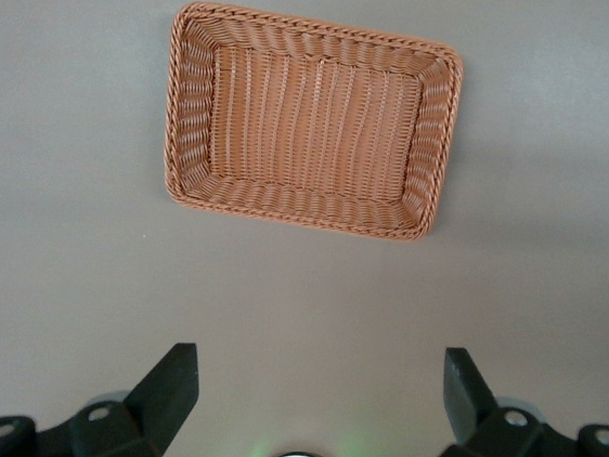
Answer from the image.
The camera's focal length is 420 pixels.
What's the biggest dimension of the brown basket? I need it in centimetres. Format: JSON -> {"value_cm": 34.4}
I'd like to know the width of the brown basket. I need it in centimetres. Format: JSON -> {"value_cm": 24.1}
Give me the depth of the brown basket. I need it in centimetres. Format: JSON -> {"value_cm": 56.4}
